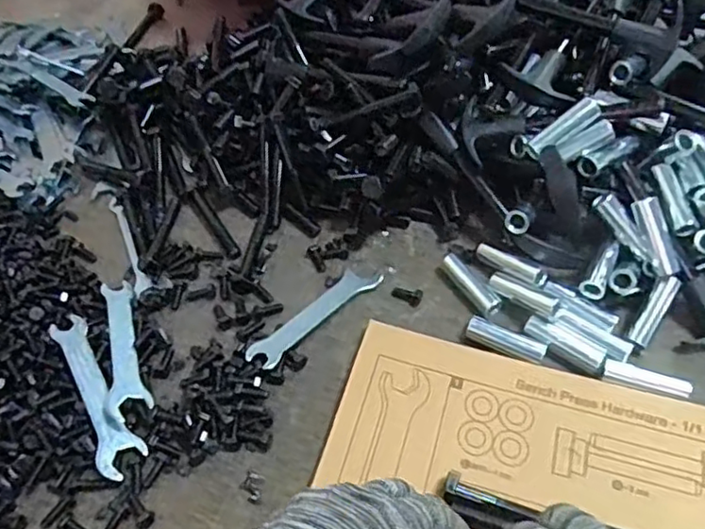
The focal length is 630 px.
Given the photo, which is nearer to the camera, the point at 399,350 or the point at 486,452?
the point at 486,452

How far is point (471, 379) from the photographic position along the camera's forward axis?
384 mm

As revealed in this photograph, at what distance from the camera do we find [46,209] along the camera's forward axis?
1.606ft

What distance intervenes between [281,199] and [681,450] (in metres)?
0.312

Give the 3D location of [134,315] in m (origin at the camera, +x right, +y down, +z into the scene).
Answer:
(-0.147, 0.034, 0.421)

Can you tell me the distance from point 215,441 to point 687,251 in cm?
32.2

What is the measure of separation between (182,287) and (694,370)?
342 mm

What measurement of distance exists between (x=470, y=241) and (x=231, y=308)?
0.179 m

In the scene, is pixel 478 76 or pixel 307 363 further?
pixel 478 76

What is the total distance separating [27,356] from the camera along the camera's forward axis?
0.392 meters

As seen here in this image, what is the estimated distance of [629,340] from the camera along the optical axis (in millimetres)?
398

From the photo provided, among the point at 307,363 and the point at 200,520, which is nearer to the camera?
the point at 200,520

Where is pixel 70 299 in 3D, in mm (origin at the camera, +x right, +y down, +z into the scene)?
(-194, 24, 430)

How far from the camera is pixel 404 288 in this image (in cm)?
43.7

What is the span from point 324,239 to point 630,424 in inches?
9.40

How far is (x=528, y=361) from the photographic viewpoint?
0.391m

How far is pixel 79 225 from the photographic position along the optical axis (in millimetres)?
490

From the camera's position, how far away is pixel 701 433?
357 mm

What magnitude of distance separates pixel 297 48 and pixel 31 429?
1.180 ft

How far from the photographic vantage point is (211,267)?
453 millimetres

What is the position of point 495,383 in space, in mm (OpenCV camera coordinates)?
(87, 73, 382)

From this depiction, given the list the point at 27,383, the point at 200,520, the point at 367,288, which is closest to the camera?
the point at 200,520

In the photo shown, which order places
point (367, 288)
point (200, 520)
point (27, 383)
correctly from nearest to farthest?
point (200, 520), point (27, 383), point (367, 288)
